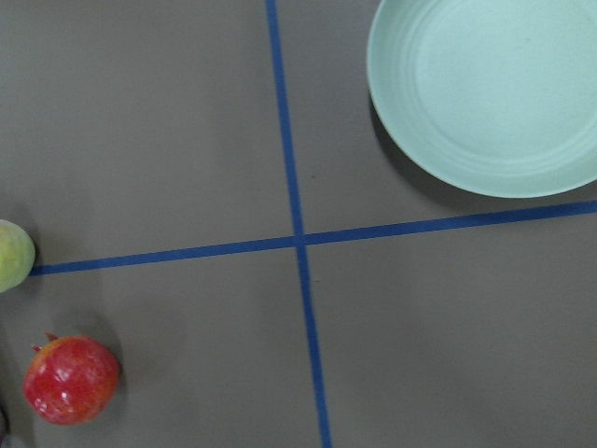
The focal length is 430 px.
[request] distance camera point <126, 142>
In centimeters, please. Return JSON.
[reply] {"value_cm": 44.7}
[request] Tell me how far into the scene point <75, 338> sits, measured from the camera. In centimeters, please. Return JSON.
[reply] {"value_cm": 41.0}
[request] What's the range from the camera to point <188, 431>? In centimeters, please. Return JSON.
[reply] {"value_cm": 42.3}
